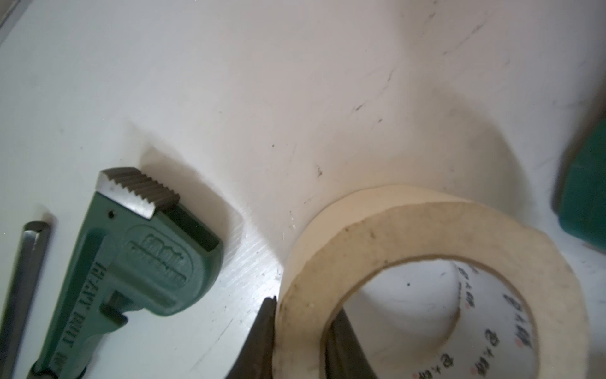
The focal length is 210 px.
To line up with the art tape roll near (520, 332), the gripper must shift right.
